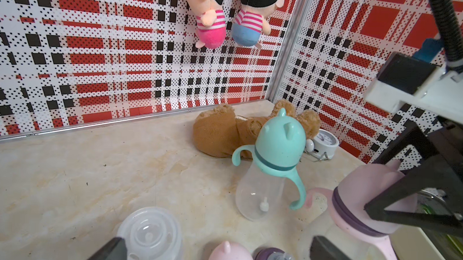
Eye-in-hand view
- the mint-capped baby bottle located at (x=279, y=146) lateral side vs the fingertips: right
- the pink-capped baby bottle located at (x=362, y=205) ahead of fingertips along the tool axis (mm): 97
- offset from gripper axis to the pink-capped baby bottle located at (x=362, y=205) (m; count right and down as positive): 0.162, 0.073
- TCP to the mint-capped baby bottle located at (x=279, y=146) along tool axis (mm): 167
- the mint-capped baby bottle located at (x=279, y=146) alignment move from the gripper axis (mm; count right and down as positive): 85, 41
